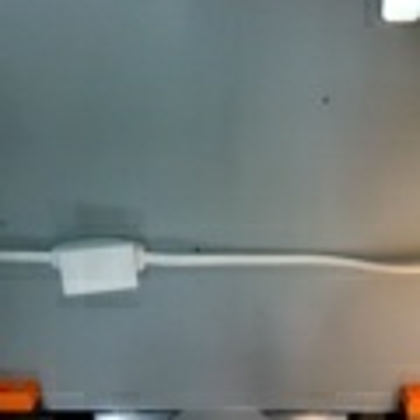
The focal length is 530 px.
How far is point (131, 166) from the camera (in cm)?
32.9
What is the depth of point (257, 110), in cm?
31.8
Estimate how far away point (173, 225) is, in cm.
34.1
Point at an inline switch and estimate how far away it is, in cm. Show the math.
Location: (96, 267)
Edges: (57, 267), (141, 267)
Size in the image = 141 - 57 = 84 px
Actual size: about 5.0 cm
Depth = focal length * actual size / size in the image = 530 * 5.0 / 84 = 31.5 cm
